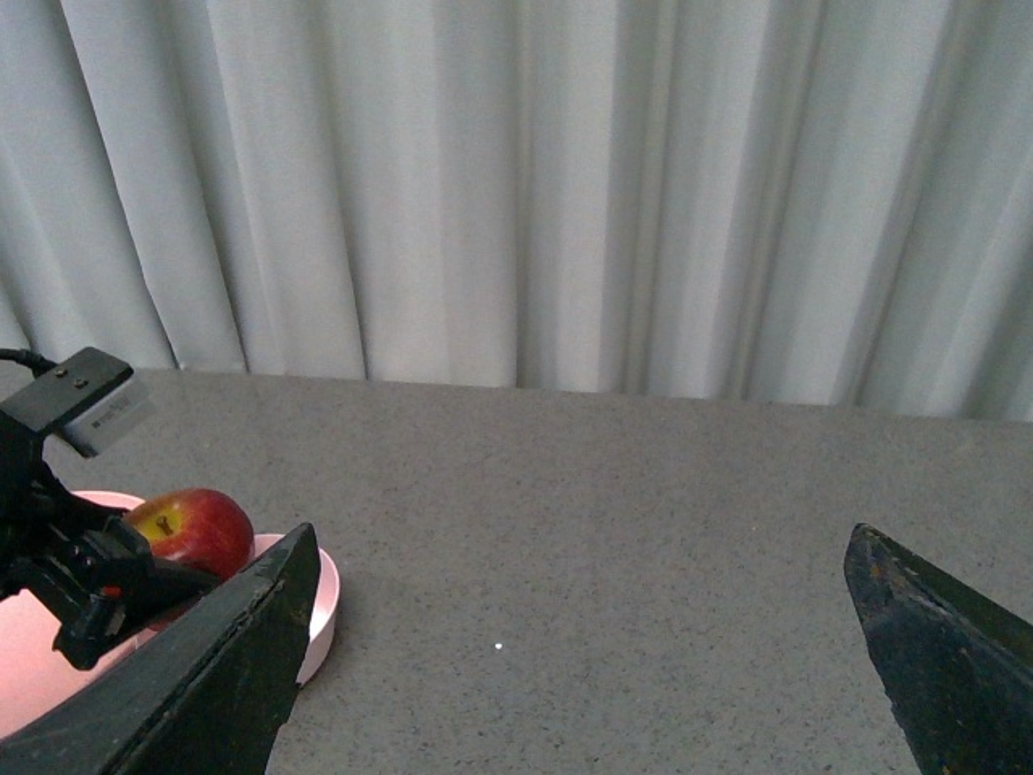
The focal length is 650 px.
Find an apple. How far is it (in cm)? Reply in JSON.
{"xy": [199, 528], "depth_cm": 36.3}
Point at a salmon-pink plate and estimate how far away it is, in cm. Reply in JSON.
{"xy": [37, 677], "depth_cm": 40.5}
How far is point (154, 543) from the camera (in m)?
0.34
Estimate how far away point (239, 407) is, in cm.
69.6
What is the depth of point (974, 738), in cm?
7.6
